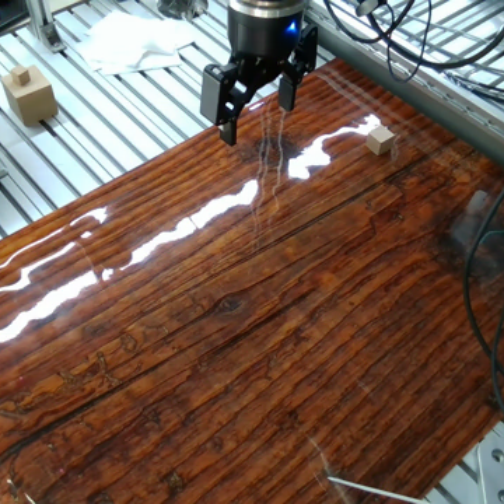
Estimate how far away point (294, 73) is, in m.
0.702
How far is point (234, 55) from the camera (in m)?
0.646
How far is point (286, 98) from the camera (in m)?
0.751
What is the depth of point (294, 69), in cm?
69.8
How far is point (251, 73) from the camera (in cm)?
66.1
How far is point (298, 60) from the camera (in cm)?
73.0
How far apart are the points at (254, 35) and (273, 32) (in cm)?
1.9
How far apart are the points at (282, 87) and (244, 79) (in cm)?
9.6
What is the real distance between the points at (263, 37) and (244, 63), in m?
0.039
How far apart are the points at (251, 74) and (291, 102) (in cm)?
9.8
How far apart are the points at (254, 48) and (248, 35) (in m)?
0.014
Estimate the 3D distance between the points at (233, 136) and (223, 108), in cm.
5.1
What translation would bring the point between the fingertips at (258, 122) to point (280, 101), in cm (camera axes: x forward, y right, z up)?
1.8, 2.7, 2.8
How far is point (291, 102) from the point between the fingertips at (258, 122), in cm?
4.5
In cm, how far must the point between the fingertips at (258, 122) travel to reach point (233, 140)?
4.9
